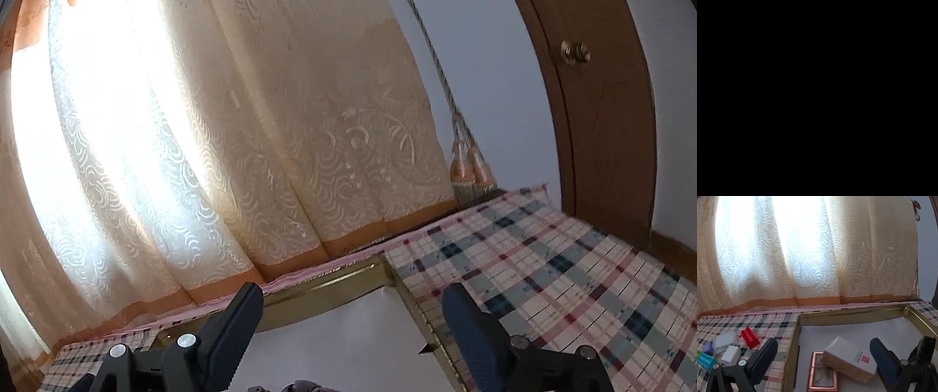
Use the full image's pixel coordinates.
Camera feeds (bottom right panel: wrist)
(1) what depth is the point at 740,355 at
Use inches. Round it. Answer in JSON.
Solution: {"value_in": 7}
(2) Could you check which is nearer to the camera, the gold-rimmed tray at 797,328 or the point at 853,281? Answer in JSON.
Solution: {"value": "gold-rimmed tray at 797,328"}
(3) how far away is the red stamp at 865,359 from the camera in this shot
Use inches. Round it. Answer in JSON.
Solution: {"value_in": 5}
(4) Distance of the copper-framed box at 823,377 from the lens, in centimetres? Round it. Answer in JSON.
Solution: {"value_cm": 12}
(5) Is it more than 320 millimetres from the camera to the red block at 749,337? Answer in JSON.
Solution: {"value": false}
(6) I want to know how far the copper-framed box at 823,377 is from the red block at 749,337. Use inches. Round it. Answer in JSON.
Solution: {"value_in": 8}
